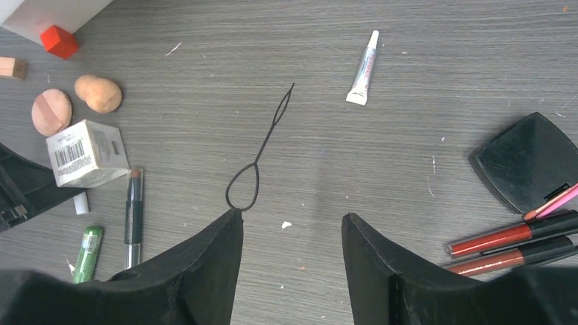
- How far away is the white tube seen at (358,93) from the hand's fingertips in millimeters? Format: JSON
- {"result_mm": 199}
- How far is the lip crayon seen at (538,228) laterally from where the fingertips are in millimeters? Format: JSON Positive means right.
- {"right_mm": 203}
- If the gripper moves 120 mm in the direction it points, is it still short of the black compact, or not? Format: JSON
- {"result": false}
